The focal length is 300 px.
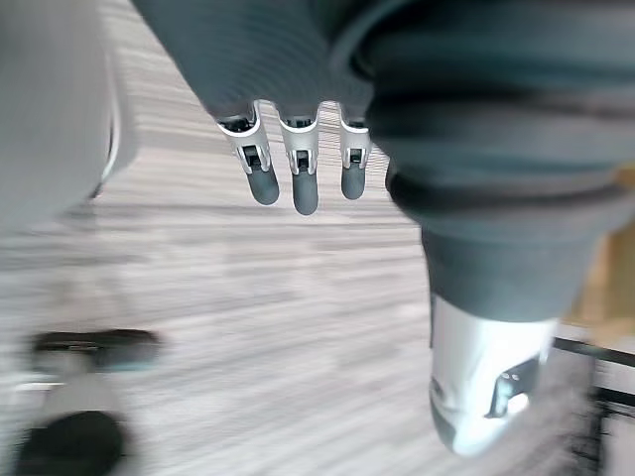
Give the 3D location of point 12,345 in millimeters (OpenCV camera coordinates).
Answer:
(-449, 145, 421)

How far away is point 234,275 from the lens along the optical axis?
590 millimetres

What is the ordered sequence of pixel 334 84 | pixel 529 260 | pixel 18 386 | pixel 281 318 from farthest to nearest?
pixel 281 318 > pixel 18 386 > pixel 334 84 > pixel 529 260

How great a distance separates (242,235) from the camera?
0.594m

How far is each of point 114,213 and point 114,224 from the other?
1.7cm

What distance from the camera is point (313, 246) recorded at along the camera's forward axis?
68.7cm

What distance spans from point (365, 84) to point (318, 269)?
63.7 cm

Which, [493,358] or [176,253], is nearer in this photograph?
[493,358]

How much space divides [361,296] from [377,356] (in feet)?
0.598

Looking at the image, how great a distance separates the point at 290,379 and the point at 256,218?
36.7 centimetres

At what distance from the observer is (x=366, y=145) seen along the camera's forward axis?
144 mm

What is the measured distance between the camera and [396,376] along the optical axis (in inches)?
33.57

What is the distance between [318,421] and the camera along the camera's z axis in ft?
2.359

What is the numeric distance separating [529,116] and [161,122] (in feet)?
1.917

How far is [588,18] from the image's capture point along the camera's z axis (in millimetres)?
36

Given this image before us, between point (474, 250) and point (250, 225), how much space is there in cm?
57.6

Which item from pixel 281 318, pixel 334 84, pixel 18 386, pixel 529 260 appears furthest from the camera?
pixel 281 318

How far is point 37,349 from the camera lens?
436mm

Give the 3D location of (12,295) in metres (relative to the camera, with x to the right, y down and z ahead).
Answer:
(-0.447, 0.072, 0.421)

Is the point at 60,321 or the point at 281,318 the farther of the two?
the point at 281,318

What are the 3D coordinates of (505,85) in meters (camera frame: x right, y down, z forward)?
(0.026, -0.023, 0.044)

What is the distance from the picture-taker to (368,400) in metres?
0.800

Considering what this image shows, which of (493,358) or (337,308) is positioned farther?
(337,308)
